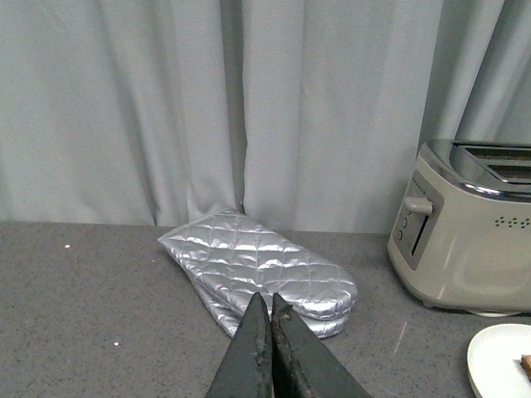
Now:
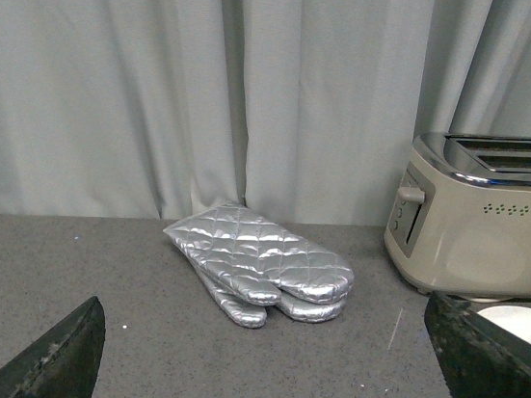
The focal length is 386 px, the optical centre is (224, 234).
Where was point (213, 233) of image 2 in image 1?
[210, 243]
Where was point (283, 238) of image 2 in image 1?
[283, 248]
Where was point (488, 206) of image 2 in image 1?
[499, 219]
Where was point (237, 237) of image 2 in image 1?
[235, 247]
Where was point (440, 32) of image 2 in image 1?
[449, 34]
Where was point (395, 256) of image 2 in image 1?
[399, 268]
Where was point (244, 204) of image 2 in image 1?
[242, 211]
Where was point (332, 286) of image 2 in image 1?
[335, 302]
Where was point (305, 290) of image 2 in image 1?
[307, 306]
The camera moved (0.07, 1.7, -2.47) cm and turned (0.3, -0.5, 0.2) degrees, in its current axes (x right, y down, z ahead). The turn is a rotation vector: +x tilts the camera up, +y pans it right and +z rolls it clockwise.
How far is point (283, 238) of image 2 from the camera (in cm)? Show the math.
Match in image 1: (283, 248)
Lens distortion: small
Corrected for the turn = (283, 248) rotated by (-0.3, 0.5, -0.2) degrees = (287, 250)
Shift in y = 250 − 238 = 12 px
Pixels from centre = 250 − 234 = 16 px
Depth = (focal length × move down − pixels from centre × move ahead) ÷ shift = (386 × 1.7 − 16 × (-2.47)) ÷ 12 = (656.2 − (-39.52)) ÷ 12 = 695.72 ÷ 12 = 58.0 cm
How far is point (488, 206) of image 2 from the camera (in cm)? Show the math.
Match in image 1: (499, 219)
Lens distortion: small
Corrected for the turn = (499, 219) rotated by (-0.3, 0.5, -0.2) degrees = (504, 220)
Shift in x = 504 − 488 = 16 px
Pixels from centre = 504 − 224 = 280 px
Depth = (focal length × move right − pixels from centre × move ahead) ÷ shift = (386 × 0.07 − 280 × (-2.47)) ÷ 16 = (27.02 − (-691.6)) ÷ 16 = 718.62 ÷ 16 = 44.9 cm
